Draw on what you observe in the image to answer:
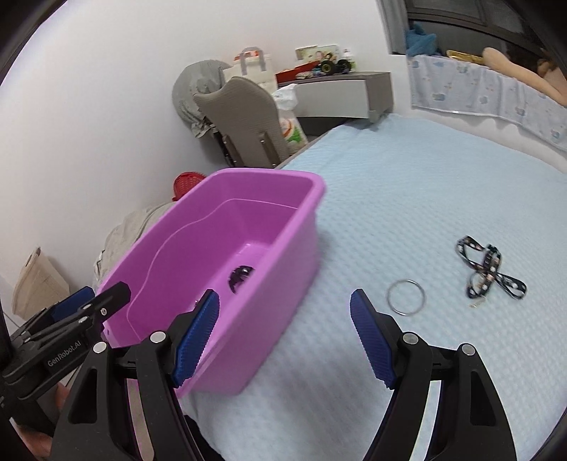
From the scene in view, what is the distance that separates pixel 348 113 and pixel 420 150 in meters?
0.363

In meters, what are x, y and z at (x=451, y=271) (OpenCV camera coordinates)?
(0.321, 0.056, 0.326)

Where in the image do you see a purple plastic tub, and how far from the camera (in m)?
(301, 226), 0.248 m

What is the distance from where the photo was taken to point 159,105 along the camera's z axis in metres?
0.927

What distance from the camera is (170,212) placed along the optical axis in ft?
1.148

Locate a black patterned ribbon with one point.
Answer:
[491, 271]

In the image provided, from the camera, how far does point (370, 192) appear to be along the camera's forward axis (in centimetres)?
53.6

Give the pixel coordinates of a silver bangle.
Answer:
(405,296)

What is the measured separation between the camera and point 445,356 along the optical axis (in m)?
0.062

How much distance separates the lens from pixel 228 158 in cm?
121.4

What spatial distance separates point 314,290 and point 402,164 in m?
0.522

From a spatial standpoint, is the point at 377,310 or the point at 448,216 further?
the point at 448,216

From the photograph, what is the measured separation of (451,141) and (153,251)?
1097 millimetres

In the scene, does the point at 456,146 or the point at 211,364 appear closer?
the point at 211,364

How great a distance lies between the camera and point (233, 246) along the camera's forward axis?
0.487 meters

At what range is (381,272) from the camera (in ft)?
1.231

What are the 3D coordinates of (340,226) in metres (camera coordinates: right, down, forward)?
(0.124, -0.035, 0.478)

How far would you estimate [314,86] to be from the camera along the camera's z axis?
0.801m

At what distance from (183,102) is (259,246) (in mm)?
1071

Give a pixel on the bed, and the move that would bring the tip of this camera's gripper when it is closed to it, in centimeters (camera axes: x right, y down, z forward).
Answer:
(425, 184), offset (39.4, -19.8, 37.8)

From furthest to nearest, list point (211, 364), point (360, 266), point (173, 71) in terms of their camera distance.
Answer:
1. point (173, 71)
2. point (360, 266)
3. point (211, 364)
